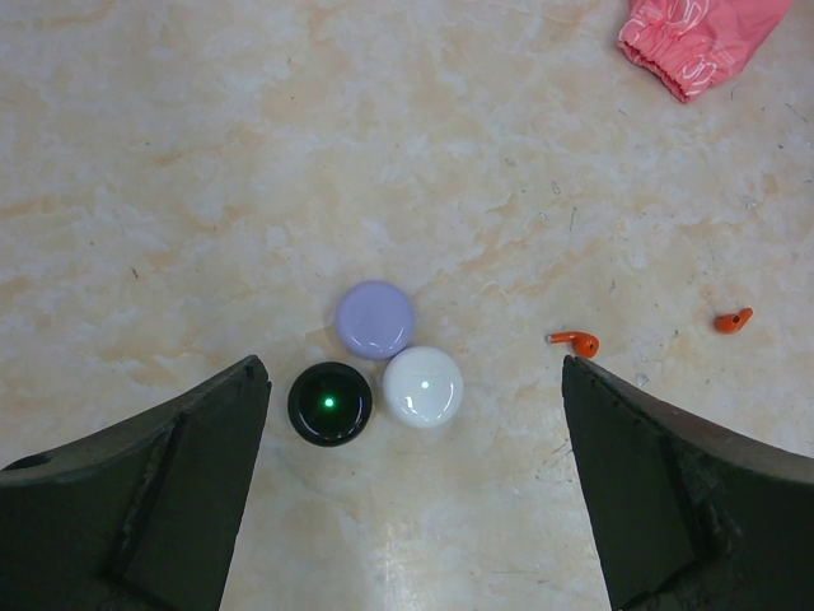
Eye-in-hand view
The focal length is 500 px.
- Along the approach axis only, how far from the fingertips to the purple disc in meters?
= 0.104
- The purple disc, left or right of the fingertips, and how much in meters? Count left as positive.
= 0.025
